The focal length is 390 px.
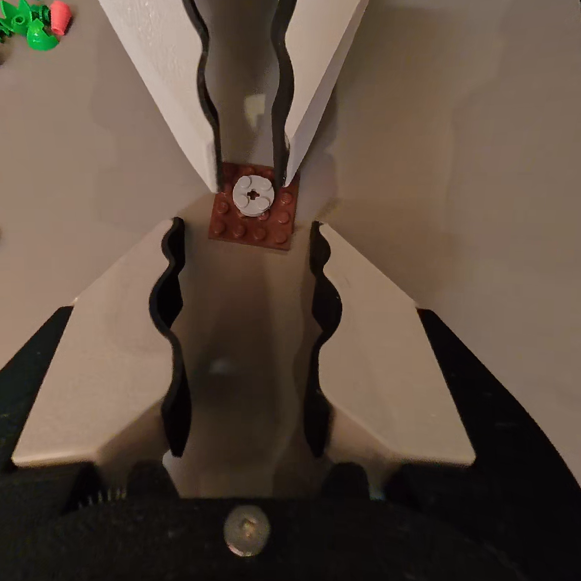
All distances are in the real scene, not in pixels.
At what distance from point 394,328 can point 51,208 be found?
0.135 meters

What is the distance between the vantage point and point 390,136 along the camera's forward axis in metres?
0.166

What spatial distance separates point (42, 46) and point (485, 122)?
194 millimetres

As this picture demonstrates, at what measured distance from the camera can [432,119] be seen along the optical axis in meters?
0.170

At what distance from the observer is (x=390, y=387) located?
0.255ft

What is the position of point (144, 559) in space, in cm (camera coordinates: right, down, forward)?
(-1.8, 3.3, 4.8)

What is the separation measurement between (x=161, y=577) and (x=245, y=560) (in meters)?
0.010

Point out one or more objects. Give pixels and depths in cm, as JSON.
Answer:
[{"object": "grey-beige table", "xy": [416, 126], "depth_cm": 16.8}, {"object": "small square brown plate", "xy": [249, 230], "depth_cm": 15.0}]

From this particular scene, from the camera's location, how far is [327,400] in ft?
0.243

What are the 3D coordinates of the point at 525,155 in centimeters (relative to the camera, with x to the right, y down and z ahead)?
(9.9, -5.9, 17.2)

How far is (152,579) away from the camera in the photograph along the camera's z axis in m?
0.047

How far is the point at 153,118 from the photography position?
0.153 meters

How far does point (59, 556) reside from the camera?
4.7 centimetres

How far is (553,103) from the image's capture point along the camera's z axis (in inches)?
7.00
